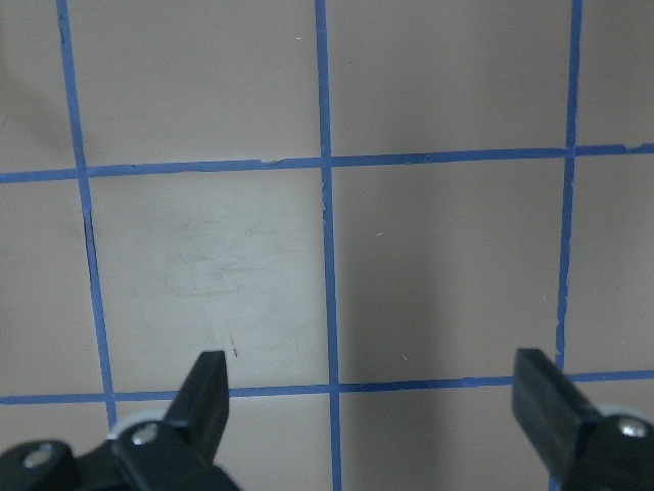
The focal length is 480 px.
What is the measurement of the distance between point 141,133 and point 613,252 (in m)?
0.486

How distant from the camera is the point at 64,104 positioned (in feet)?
1.498

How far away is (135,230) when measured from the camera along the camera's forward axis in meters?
0.479

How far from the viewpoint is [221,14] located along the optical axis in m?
0.443

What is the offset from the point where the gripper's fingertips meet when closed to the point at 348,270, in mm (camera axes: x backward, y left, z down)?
(-330, -2, -11)

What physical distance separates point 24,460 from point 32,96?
1.534ft

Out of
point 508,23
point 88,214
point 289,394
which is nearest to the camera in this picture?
point 508,23

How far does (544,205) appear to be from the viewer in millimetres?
478

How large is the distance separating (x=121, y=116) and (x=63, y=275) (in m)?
0.173

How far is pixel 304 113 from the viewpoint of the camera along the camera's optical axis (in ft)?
1.510

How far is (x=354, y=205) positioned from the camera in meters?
0.477

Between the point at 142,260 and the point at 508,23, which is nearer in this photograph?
the point at 508,23

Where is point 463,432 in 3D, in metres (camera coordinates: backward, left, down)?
(-0.522, -0.140, 0.206)

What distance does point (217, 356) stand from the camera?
0.455 ft

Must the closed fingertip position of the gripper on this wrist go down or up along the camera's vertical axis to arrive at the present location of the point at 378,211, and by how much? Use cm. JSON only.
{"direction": "up", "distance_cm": 7.1}

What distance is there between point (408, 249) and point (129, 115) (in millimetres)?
302

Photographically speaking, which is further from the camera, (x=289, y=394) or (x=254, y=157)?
(x=289, y=394)

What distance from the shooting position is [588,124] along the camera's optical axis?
463 millimetres

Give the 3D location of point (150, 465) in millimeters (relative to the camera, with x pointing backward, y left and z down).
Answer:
(-89, 34, 41)

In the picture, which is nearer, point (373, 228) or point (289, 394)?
point (373, 228)

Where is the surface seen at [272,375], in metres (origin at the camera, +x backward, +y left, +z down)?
(-0.508, 0.067, 0.140)

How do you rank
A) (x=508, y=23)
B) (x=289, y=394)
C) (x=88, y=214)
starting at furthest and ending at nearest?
(x=289, y=394), (x=88, y=214), (x=508, y=23)

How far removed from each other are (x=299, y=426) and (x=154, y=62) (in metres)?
0.397

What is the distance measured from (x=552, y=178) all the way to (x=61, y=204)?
0.487 m

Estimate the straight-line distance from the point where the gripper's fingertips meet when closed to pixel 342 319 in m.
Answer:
0.341

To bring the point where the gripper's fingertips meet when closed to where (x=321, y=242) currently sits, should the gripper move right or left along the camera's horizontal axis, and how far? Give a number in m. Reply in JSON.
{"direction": "left", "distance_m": 0.026}

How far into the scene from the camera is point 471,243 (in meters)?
0.485
